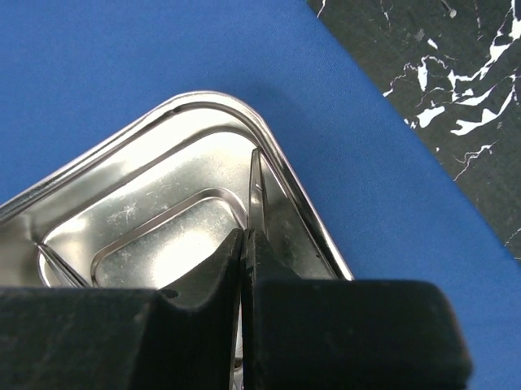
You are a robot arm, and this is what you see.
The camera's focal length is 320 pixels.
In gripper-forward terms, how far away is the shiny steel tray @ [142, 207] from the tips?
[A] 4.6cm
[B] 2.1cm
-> B
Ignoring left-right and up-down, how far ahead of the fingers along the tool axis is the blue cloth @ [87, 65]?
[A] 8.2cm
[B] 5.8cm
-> A
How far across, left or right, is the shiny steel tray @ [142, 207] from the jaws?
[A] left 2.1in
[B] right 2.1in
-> A
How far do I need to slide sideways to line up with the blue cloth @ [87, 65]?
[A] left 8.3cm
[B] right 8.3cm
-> A
